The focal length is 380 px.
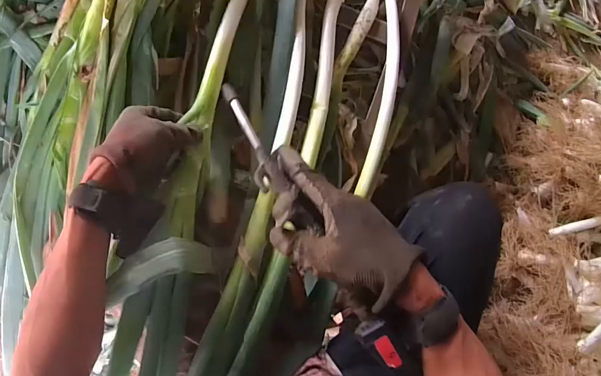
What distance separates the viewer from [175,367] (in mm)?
363

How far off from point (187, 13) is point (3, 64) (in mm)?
313

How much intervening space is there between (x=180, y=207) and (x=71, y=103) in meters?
0.20

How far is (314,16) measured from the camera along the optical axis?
1.871 ft

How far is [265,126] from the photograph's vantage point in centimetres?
51.5

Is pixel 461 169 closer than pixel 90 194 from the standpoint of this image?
No

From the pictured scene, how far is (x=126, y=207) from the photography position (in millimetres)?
349

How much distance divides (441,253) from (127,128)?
0.34 metres

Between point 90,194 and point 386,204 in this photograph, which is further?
point 386,204

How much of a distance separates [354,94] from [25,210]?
26.65 inches

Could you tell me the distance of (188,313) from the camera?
0.38 meters

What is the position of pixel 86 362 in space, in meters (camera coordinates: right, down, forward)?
(-0.178, 0.160, 0.267)

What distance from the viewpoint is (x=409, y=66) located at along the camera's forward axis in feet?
2.51

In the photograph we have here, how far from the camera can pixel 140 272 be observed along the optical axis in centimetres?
32.4

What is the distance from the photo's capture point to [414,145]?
2.774 ft

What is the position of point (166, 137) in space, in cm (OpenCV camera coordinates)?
(-13.7, -5.2, 36.7)

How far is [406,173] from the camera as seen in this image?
2.801ft

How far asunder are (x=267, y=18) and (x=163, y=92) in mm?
208

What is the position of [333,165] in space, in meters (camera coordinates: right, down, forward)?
(0.048, -0.031, 0.540)

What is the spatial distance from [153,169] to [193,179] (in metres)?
0.06
